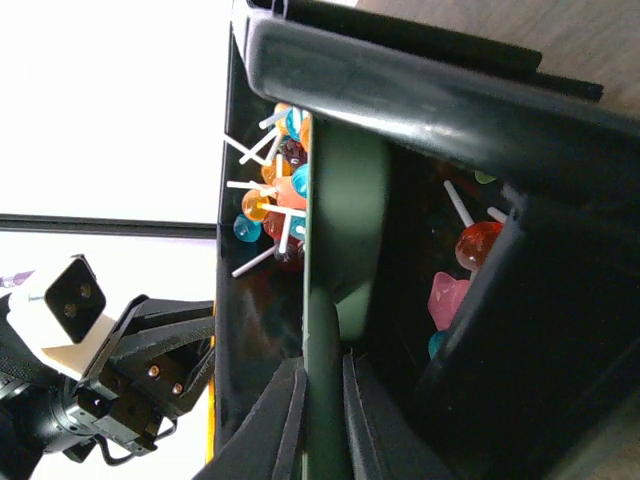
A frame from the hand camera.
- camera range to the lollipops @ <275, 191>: 174 mm
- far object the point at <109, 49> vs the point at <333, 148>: the point at <109, 49>
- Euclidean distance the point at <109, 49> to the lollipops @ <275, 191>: 481 mm
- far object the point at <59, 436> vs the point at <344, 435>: the point at <59, 436>
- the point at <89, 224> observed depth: 788 mm
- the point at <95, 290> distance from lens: 257 mm
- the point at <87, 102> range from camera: 568 mm
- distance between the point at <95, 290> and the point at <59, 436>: 120 mm
